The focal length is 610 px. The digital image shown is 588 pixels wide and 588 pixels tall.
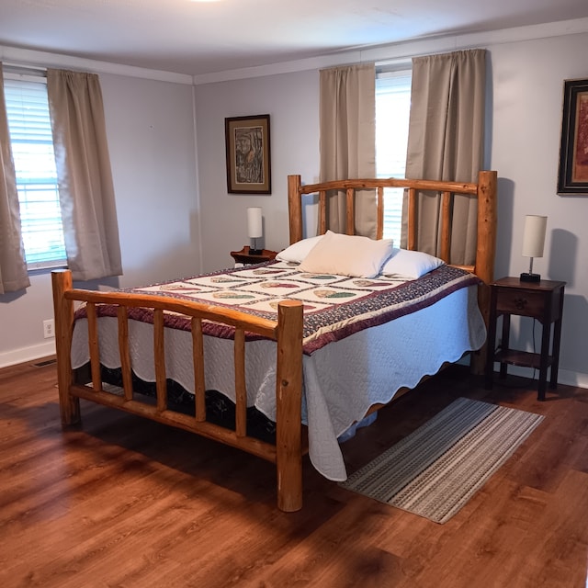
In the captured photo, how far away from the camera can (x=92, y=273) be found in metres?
4.65

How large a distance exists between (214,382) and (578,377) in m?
2.44

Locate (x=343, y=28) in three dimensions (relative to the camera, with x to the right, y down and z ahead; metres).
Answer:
(0.30, -1.61, 3.71)

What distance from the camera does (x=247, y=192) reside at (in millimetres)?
5230

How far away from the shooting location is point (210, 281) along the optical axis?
3.67 metres

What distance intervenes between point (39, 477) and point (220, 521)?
0.92 meters

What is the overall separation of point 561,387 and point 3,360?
12.3 feet

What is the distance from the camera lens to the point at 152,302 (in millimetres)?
2754

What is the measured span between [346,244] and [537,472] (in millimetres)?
1881

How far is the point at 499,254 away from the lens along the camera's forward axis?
4039mm

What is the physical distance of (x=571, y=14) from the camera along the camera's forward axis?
3.42 metres

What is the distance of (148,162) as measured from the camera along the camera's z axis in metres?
5.14

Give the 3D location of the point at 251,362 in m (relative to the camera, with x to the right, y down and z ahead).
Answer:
(-0.18, 0.28, 2.53)

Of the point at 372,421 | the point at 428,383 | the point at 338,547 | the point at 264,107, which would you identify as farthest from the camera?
the point at 264,107

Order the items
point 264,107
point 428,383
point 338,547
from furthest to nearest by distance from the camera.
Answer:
point 264,107 > point 428,383 > point 338,547

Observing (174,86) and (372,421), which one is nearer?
(372,421)

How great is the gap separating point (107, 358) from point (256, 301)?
2.69 ft

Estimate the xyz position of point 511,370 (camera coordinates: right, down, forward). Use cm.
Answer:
(146, 52, 412)

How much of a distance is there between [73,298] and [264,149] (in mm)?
2416

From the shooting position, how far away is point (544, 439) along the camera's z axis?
3.09m

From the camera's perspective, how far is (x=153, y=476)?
8.95 feet

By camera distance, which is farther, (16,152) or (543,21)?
(16,152)

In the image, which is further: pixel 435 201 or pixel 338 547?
pixel 435 201
